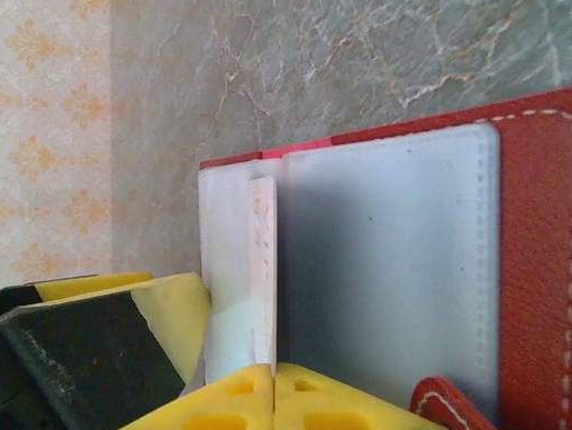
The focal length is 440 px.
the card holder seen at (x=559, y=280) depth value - 6 cm.
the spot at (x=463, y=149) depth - 7 cm.
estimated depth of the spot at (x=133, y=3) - 38 cm.
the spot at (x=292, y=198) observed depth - 12 cm.
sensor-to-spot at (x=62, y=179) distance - 57 cm.
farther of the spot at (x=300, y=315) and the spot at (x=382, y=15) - The spot at (x=300, y=315).
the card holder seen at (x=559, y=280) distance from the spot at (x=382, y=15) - 6 cm.
